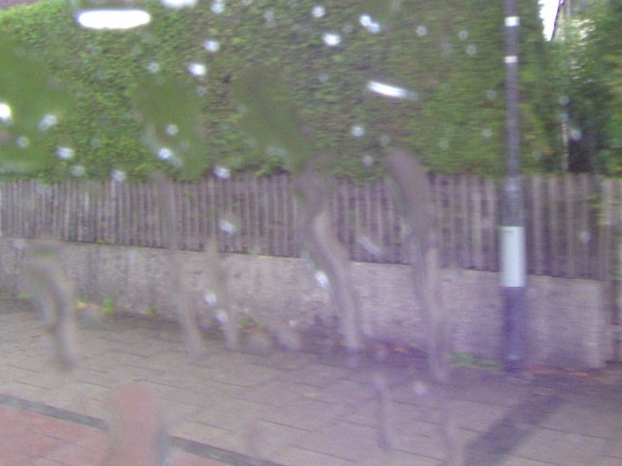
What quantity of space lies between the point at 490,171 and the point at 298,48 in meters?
1.59

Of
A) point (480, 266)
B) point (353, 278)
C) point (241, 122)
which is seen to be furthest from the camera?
point (241, 122)

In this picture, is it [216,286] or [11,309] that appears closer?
[216,286]

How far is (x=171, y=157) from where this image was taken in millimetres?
6490

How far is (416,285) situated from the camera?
17.1ft

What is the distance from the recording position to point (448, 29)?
4.79 metres

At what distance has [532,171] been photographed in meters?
4.78

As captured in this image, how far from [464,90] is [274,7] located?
160 centimetres

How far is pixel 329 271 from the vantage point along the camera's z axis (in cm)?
568

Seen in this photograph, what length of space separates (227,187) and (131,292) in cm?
131

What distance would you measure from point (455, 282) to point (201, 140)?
2302 millimetres

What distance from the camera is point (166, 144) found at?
21.4 feet

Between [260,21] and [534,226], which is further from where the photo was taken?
[260,21]

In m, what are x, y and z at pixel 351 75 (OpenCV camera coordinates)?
(0.27, -0.99, 5.28)

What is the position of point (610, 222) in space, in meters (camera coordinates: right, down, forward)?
(1.66, -0.05, 4.41)

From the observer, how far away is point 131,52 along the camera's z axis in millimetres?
6698

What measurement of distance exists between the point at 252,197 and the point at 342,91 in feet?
3.98

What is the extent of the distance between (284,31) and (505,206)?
1.90m

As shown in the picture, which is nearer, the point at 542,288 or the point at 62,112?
the point at 542,288

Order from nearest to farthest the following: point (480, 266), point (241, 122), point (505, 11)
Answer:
point (505, 11) < point (480, 266) < point (241, 122)

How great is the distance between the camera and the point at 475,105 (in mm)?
4826

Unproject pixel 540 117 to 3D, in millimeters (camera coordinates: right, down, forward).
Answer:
(1461, -698, 5046)

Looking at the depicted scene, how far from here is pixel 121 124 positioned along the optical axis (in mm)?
6836
